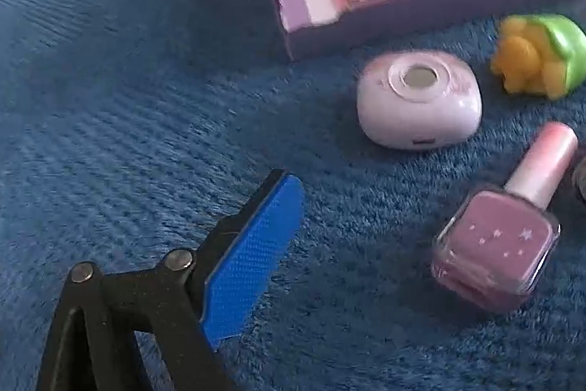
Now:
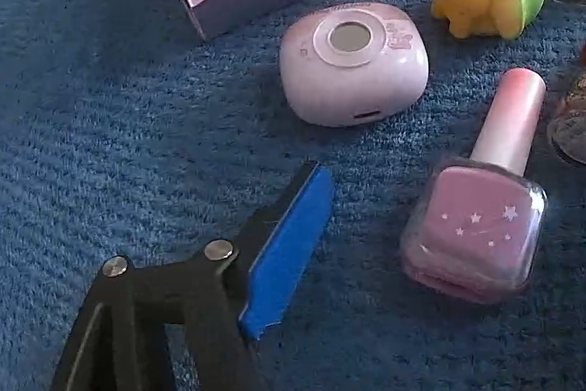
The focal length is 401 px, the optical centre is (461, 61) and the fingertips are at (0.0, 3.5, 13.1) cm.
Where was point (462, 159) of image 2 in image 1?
[495, 187]
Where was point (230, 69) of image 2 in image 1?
[310, 88]
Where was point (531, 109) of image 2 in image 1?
[562, 158]
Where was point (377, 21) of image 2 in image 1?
[443, 68]
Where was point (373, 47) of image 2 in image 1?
[437, 89]
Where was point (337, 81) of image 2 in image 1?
[403, 111]
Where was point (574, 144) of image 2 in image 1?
out of view
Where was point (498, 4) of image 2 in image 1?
[548, 68]
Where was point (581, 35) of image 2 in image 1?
out of view
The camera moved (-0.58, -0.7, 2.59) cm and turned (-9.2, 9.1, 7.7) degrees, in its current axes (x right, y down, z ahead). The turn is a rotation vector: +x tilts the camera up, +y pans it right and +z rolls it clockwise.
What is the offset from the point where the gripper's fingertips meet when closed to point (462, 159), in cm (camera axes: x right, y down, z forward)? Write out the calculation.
Match in image 1: (495, 187)
Lens distortion: small
Corrected for the turn = (495, 187) rotated by (9.2, -9.1, -7.7) degrees = (443, 118)
Parallax in y = 118 - 159 = -41 px
Pixels from centre = 118 - 61 = 57 px
Depth = (focal length * move down - pixels from centre * move ahead) / parallax = (401 * (-0.7) - 57 * 2.59) / (-41) = (-280.7 - 147.63) / (-41) = -428.33 / (-41) = 10.4 cm
Right of the camera = (x - centre x) * depth / focal length = (462 - 461) * 10.4 / 401 = 0.0 cm
Down from the camera = (y - centre y) * depth / focal length = (159 - 61) * 10.4 / 401 = 2.5 cm
Offset = (right, down, depth) - fingertips = (0.0, 2.5, 10.4) - (0.0, 3.5, 13.1) = (0.0, -1.0, -2.7) cm
Between the fingers? maybe
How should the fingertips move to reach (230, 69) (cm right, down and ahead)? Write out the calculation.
Match in image 1: (310, 88)
Lens distortion: too large to triangulate
Depth ~ 14.1 cm
Right of the camera ~ -9.3 cm
Down from the camera ~ 0.3 cm
Offset = (right, down, depth) - fingertips = (-9.3, 0.3, 14.1) - (0.0, 3.5, 13.1) = (-9.3, -3.2, 1.0) cm
Between the fingers? no
